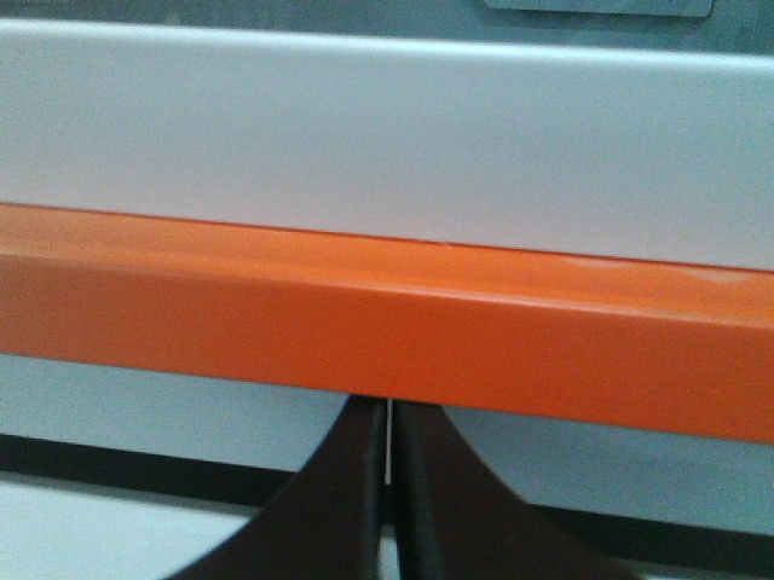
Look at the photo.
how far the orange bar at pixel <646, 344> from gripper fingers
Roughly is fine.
I'd put it at 0.05 meters.
